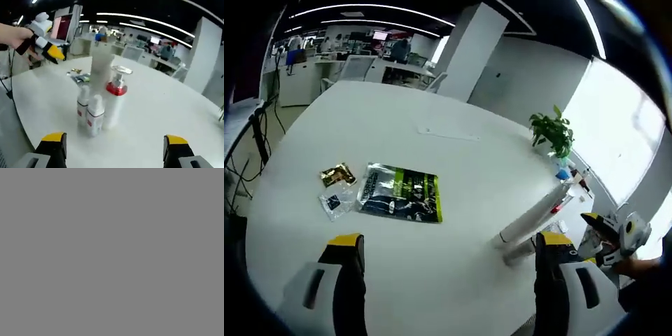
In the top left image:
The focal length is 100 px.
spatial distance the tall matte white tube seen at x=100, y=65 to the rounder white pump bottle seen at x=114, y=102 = 8.0 cm.
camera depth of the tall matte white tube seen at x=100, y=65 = 20.3 cm.
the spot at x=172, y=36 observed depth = 407.4 cm.
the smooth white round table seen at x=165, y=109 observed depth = 39.2 cm.
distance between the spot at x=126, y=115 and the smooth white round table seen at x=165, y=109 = 21.3 cm.
